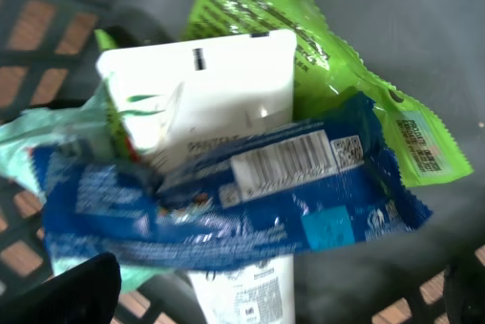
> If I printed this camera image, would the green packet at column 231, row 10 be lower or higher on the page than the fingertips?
higher
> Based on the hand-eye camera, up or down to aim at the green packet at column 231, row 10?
up
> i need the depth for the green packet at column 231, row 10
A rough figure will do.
127 millimetres
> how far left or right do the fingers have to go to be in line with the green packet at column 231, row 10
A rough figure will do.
left 18 millimetres
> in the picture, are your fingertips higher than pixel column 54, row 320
yes
